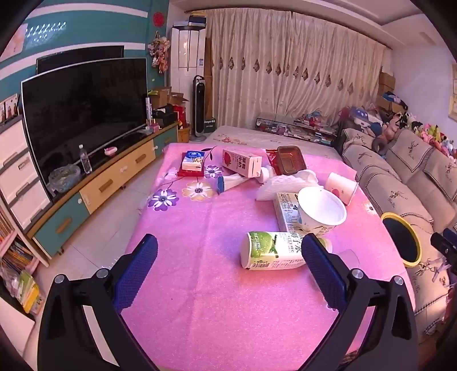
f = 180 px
Question: Can you estimate how wide the pink milk carton actually is?
Answer: The real-world width of the pink milk carton is close to 59 mm.

Question: camera to the pink milk carton distance pls
Answer: Seen from the camera, the pink milk carton lies at a depth of 452 mm.

